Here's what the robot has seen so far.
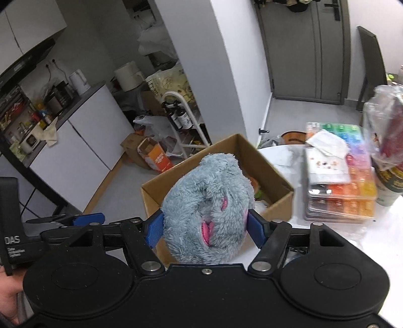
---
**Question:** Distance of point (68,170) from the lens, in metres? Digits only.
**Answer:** 1.21

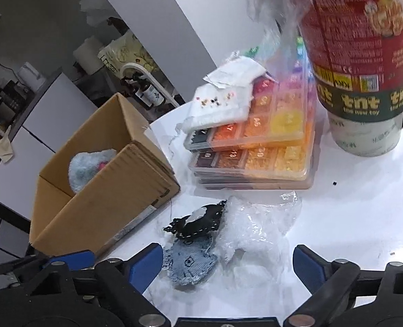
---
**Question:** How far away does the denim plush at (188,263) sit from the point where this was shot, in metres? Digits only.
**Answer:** 0.23

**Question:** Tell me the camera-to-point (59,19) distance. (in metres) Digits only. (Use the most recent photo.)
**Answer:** 1.75

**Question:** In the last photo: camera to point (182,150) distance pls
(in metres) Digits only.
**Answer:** 0.37

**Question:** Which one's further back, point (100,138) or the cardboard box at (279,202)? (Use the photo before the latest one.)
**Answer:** point (100,138)

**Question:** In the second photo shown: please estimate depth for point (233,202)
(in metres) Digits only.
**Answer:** 0.24

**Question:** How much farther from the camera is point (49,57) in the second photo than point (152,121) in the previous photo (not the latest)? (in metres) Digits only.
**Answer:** 0.46

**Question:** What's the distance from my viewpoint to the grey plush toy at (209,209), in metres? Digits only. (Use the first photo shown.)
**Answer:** 0.12

